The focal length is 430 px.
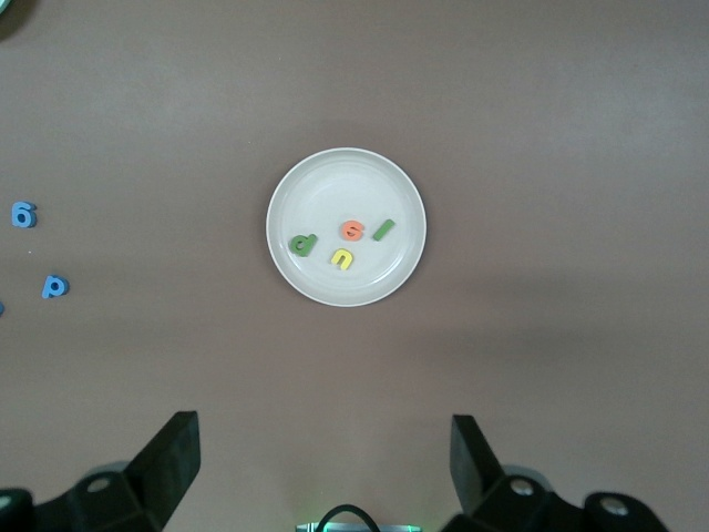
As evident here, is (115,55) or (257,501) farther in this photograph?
(257,501)

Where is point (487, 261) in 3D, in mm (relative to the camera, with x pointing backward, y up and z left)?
(-566, 9, -172)

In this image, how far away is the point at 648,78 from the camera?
516 millimetres

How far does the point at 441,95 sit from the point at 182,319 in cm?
44.7

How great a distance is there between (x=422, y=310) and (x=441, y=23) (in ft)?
1.165

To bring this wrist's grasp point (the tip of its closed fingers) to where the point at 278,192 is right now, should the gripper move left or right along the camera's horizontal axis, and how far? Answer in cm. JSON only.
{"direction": "left", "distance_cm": 8.4}

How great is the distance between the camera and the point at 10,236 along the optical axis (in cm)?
55.7

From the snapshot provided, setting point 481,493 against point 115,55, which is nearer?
point 481,493

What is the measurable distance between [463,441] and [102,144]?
0.573 meters

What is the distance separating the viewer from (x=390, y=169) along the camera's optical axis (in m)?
0.522

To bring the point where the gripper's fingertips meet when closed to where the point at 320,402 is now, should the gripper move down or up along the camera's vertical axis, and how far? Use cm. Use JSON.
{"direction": "down", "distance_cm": 13.3}

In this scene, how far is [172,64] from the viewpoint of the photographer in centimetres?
51.1

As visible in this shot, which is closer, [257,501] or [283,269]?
[283,269]

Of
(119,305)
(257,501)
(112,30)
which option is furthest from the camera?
(257,501)

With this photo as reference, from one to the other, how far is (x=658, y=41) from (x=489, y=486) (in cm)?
60.7

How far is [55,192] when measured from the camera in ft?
1.788

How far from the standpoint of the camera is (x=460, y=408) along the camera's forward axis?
2.004 ft

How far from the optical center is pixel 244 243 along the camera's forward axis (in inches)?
22.08

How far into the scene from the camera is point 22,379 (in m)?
0.602

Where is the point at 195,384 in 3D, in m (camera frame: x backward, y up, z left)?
(-0.605, -0.165, 0.229)

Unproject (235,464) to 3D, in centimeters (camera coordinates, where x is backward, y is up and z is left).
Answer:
(-63.5, -29.4, 18.2)

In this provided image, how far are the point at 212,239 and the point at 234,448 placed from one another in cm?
31.0

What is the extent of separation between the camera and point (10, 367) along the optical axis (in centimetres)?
59.8

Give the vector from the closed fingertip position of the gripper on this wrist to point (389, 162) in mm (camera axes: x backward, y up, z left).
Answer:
(-350, 186, -49)

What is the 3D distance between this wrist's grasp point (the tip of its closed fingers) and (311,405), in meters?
0.471

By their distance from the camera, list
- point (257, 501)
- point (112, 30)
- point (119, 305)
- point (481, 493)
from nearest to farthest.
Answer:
1. point (481, 493)
2. point (112, 30)
3. point (119, 305)
4. point (257, 501)

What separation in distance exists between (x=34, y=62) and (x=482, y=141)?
0.551m
